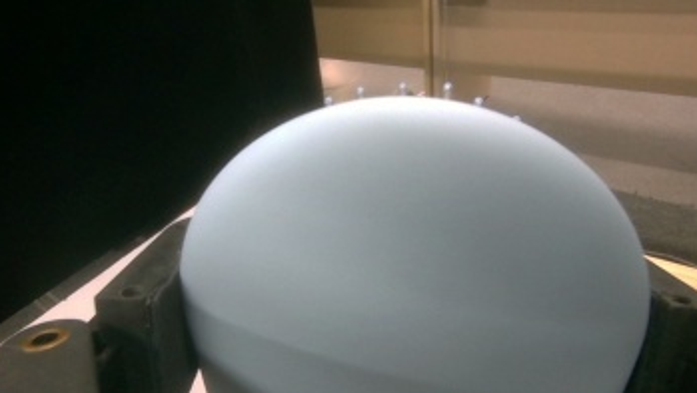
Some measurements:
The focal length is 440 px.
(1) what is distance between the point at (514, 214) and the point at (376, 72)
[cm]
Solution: About 230.6 centimetres.
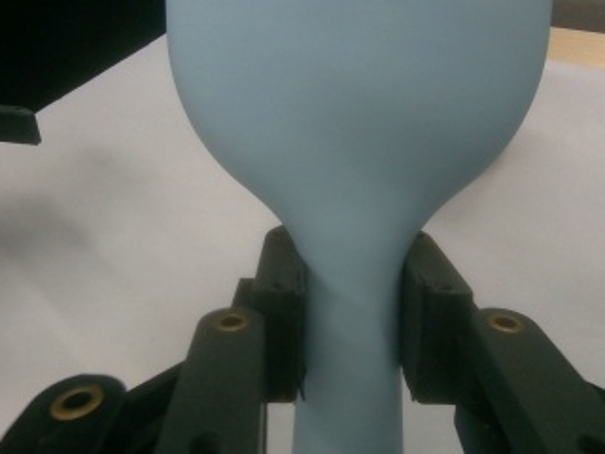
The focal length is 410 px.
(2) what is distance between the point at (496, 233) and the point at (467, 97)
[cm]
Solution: About 19.1 centimetres.
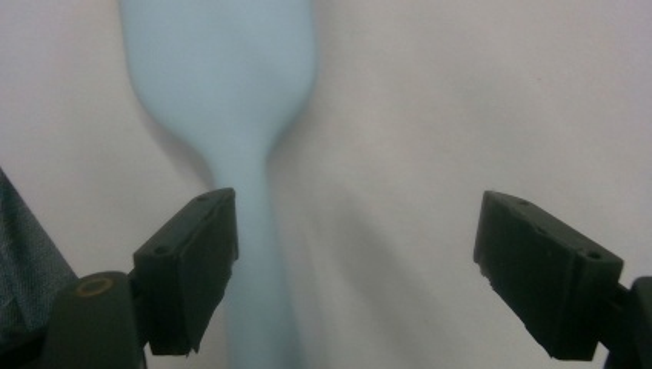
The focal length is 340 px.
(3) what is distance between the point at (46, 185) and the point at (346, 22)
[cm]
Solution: About 16.0 centimetres.
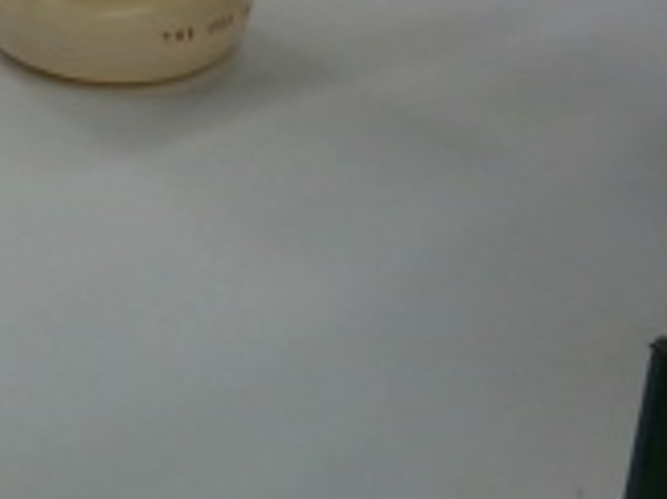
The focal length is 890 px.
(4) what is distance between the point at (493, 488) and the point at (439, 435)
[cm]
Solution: About 1.7 centimetres.
